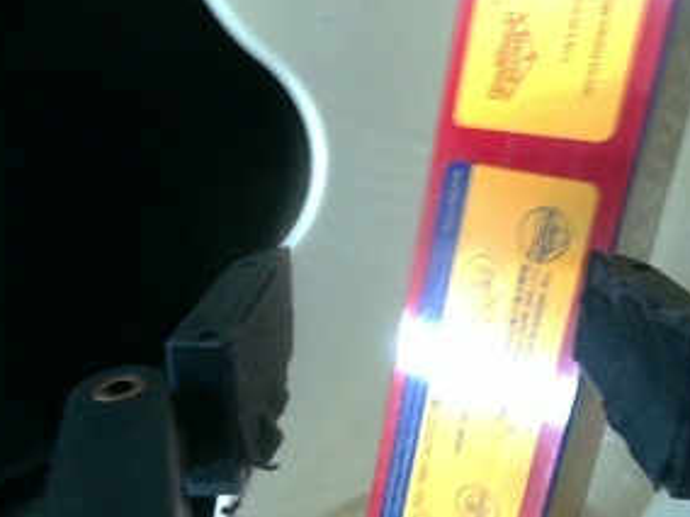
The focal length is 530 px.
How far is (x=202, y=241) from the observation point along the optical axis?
2.376ft

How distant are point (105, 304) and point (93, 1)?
1.267 feet

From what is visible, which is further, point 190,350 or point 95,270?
point 95,270

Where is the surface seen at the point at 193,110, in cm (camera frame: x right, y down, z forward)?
(-18.6, -18.3, 66.9)

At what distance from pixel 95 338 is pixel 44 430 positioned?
6.30 inches

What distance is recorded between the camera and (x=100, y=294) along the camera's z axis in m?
0.752

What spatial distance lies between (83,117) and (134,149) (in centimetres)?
6.7

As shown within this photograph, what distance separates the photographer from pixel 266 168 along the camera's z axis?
0.688 metres

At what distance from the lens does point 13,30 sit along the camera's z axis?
63.6 cm

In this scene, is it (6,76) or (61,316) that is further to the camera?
(61,316)

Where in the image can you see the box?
(513, 217)

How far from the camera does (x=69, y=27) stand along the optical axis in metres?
0.635

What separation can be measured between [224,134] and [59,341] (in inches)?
14.88

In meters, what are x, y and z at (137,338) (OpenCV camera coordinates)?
(-0.297, 0.116, 0.781)

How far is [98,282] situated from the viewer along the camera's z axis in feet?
2.448

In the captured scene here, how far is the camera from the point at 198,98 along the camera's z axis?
2.182 ft

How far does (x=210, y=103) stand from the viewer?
668mm

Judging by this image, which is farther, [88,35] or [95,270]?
[95,270]
